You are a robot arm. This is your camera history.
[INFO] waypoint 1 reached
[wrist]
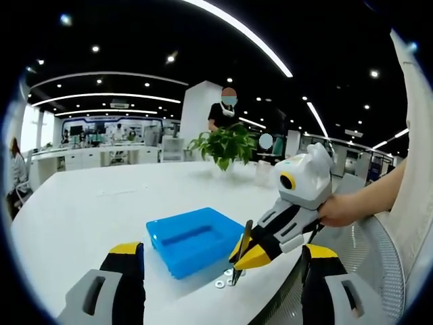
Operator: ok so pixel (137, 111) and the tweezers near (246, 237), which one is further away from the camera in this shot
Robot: pixel (137, 111)
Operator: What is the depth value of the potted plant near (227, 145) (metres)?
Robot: roughly 0.756 m
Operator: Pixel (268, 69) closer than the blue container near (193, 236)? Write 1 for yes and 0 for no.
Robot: 0
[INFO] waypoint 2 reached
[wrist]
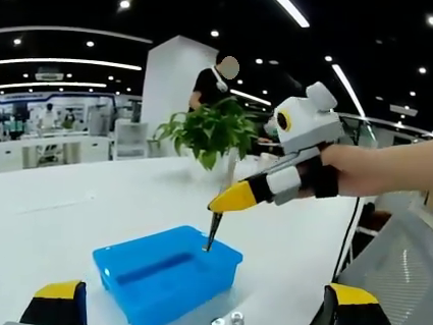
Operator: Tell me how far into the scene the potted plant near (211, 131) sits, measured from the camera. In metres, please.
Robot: roughly 0.738 m
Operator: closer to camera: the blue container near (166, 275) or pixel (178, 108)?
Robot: the blue container near (166, 275)
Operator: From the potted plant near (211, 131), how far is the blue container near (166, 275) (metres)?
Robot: roughly 0.541 m
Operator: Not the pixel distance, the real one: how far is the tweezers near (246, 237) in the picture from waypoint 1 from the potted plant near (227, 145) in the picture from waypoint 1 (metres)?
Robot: roughly 0.633 m
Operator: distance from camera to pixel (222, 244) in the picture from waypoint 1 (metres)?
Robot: roughly 0.237 m
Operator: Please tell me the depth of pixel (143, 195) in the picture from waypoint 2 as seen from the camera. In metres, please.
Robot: roughly 0.621 m
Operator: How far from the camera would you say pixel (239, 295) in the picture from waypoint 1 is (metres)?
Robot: roughly 0.166 m
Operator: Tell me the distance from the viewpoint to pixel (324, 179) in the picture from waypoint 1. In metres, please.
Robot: roughly 0.155 m
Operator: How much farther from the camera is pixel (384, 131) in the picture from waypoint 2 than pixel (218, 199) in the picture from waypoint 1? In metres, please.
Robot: 3.562 m
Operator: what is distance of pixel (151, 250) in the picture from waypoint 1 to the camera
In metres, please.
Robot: roughly 0.234 m
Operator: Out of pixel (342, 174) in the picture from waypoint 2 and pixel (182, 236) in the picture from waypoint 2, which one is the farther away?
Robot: pixel (182, 236) in the picture from waypoint 2
